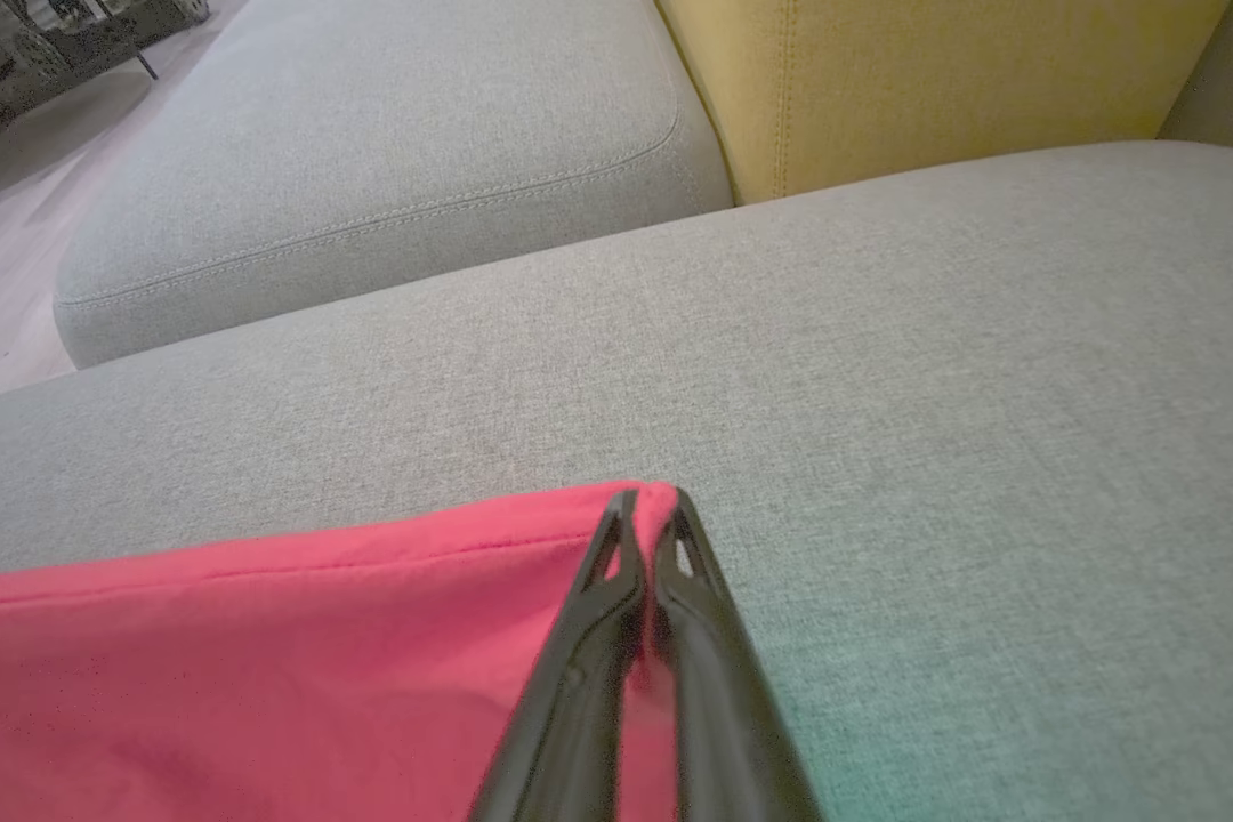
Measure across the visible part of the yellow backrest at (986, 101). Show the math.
Physical size ~ 32.4 cm
Endpoints: (704, 101), (1173, 101)
Size in the image = 1173 - 704 = 469 px
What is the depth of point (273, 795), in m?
0.14
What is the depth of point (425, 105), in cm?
42.1
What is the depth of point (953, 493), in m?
0.16
